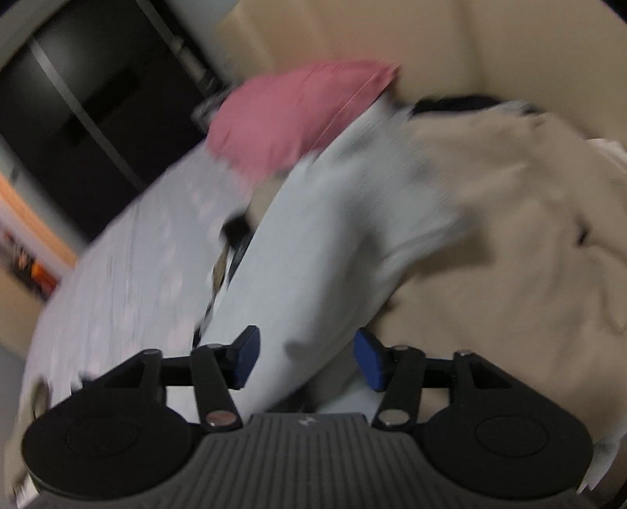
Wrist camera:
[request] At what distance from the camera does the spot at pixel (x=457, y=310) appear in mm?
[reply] around 169 millimetres
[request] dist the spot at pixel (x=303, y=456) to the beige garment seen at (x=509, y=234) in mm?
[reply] around 192 millimetres
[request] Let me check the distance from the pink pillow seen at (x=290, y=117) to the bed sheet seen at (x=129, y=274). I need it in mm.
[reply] around 648 millimetres
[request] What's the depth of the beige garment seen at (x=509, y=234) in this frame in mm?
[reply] around 166 millimetres
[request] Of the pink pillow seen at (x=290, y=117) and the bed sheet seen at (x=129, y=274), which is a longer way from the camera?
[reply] the bed sheet
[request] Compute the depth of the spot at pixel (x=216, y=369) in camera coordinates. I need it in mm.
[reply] around 79 millimetres
